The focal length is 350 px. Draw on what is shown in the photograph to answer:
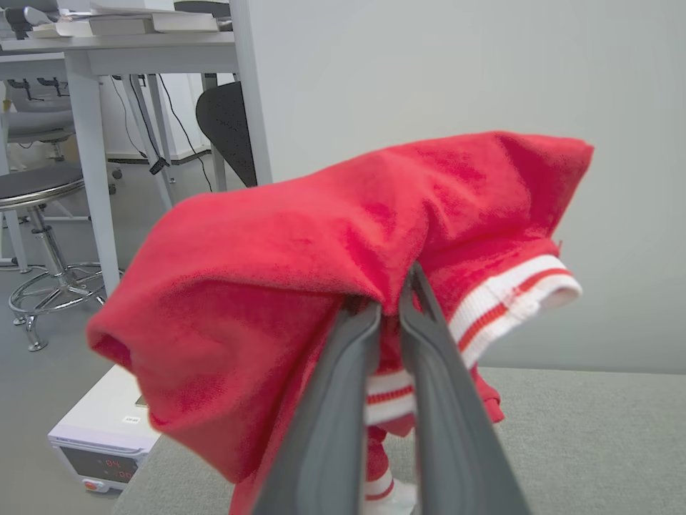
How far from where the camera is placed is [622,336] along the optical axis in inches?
22.89

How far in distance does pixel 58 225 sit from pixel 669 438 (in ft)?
7.995

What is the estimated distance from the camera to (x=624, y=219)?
0.483m

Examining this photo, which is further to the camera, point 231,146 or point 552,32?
point 231,146

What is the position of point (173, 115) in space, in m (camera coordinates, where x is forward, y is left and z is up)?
(2.607, 1.237, 1.042)

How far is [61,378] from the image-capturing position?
0.965 meters

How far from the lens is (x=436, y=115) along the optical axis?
47.9 cm

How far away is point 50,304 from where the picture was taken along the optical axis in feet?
3.677

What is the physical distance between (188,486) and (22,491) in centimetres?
65.4

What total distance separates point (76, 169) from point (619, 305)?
1.447 m

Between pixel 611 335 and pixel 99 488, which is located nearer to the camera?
pixel 611 335

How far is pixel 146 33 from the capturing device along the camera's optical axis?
1.936 feet

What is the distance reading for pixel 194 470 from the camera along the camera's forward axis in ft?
1.167

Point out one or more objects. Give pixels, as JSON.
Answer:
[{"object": "garment", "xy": [291, 244]}]

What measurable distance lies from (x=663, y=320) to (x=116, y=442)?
954 mm

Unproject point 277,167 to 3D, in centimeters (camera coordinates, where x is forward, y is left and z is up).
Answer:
(58.5, 10.8, 15.1)

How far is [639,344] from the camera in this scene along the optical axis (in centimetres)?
58.1
